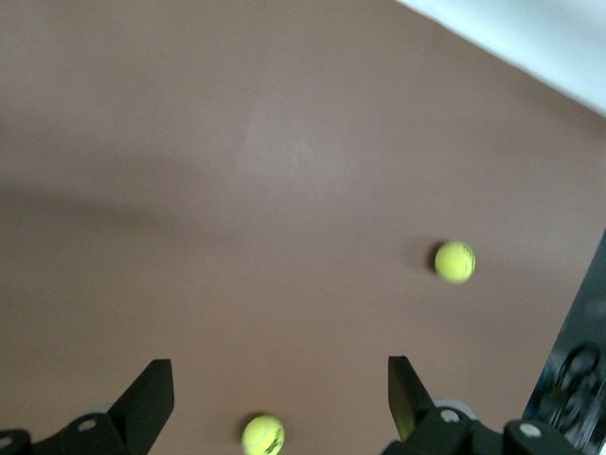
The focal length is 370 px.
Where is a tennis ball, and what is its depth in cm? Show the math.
Position in the image: (263, 431)
Edges: (242, 434), (283, 434)
Apparent size = 283 - 242 = 41 px
True size: about 6.9 cm
Depth = focal length * true size / apparent size = 370 * 6.9 / 41 = 62.3 cm
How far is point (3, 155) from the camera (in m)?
0.476
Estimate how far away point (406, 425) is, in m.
0.122
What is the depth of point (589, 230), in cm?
74.2
